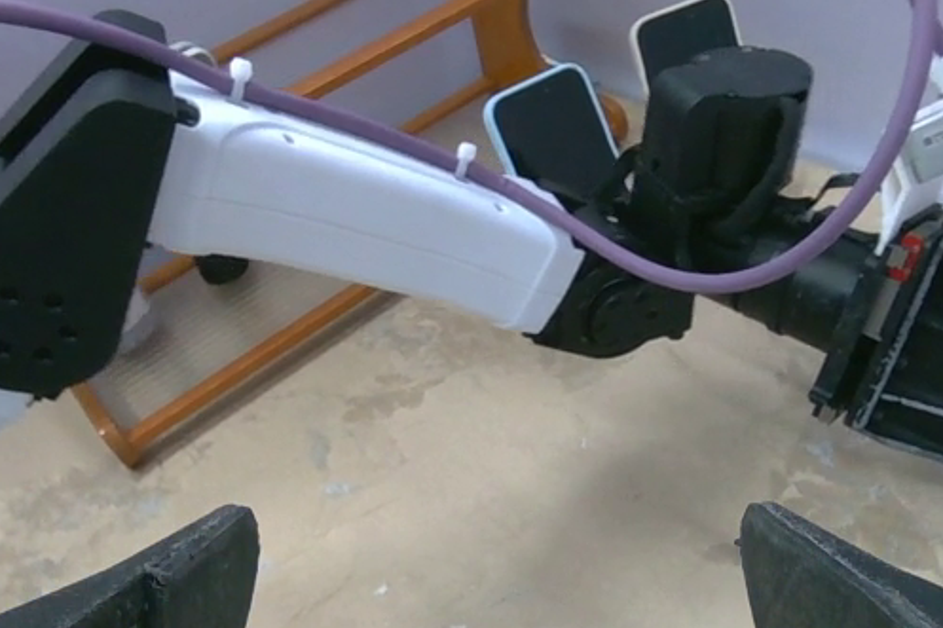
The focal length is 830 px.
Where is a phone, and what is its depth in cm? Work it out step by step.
Position in the image: (684, 31)
Edges: (635, 59), (731, 9)
Size in the image = sqrt((731 - 635)^2 + (59 - 9)^2) = 108 px
True size: about 7.5 cm
Depth = focal length * true size / size in the image = 830 * 7.5 / 108 = 57.6 cm
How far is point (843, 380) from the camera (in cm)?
38.3
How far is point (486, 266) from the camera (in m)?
0.35
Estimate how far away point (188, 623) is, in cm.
11.8
